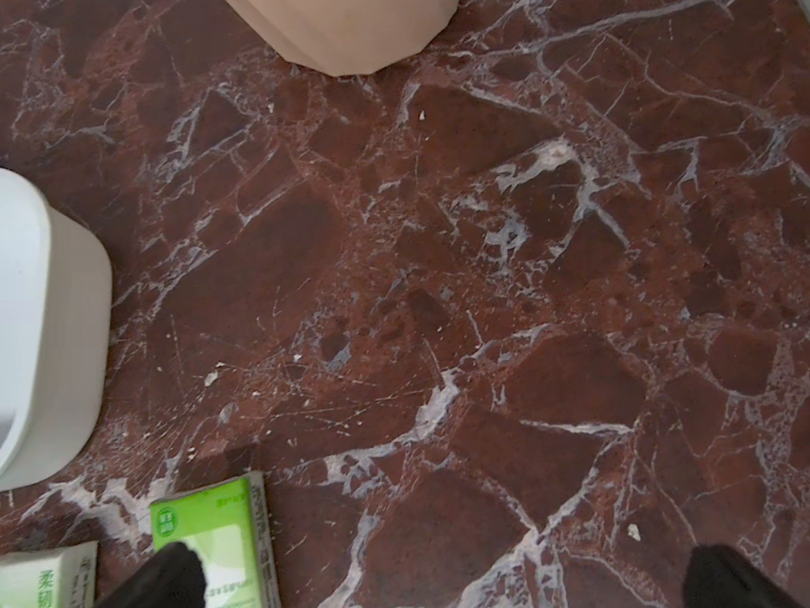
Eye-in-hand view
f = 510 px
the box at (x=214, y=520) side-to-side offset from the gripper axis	Left by 11.3 cm
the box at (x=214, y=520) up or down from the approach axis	Down
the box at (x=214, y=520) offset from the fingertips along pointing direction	11.0 cm
